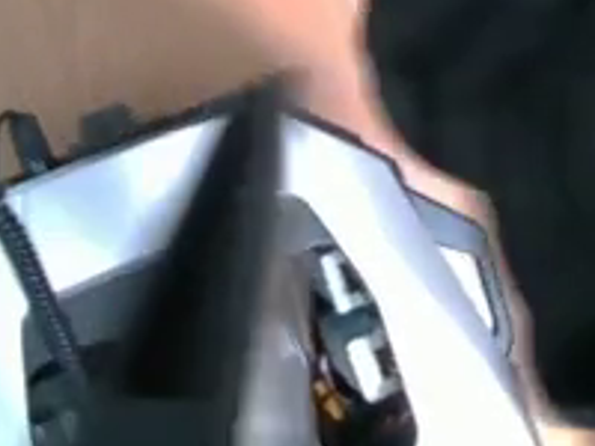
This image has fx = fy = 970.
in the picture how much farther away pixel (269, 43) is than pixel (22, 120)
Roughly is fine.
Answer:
roughly 11 inches
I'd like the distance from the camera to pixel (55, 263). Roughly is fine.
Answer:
roughly 33 inches
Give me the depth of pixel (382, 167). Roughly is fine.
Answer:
roughly 37 inches
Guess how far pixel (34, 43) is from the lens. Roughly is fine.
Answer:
roughly 41 inches
